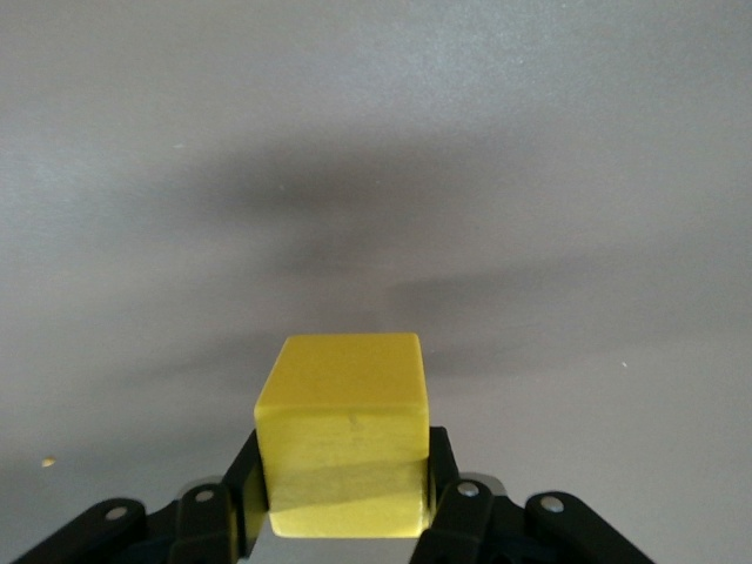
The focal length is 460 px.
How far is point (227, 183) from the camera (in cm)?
20.3
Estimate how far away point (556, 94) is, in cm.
18.5
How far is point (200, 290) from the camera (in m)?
0.220
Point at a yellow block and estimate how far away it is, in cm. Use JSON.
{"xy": [341, 414], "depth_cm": 13.0}
